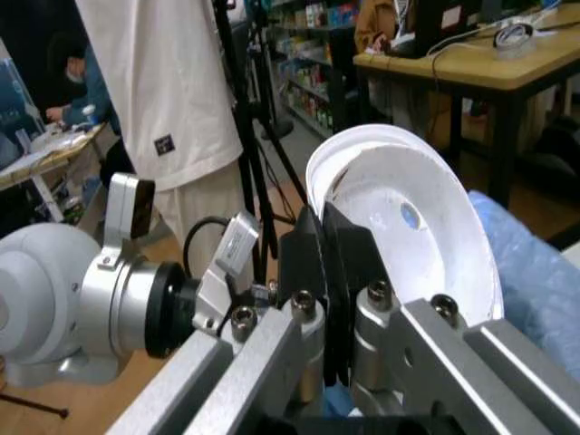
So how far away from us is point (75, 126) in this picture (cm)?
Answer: 226.8 cm
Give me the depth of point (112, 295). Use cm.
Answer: 24.9 cm
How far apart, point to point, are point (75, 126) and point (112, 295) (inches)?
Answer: 101.7 in
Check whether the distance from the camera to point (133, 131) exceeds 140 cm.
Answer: no
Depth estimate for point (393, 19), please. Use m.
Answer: 1.741 m
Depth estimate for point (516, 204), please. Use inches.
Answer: 65.5 in
